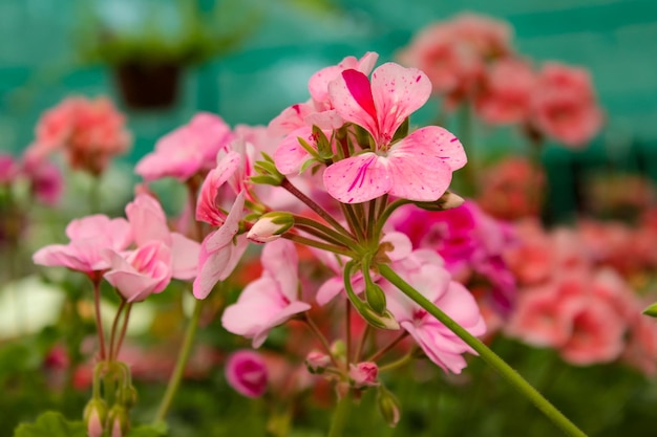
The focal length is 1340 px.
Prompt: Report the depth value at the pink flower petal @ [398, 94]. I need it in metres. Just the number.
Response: 0.344

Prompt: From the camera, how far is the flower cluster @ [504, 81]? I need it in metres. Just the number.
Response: 0.822

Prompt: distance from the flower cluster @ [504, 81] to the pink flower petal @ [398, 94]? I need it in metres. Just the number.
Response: 0.489

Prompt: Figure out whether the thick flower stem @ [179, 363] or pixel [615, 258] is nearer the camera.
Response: thick flower stem @ [179, 363]

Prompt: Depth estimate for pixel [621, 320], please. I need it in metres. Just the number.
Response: 0.632

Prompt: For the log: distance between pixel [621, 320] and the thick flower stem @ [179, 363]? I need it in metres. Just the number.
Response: 0.263

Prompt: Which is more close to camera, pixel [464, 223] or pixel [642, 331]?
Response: pixel [464, 223]

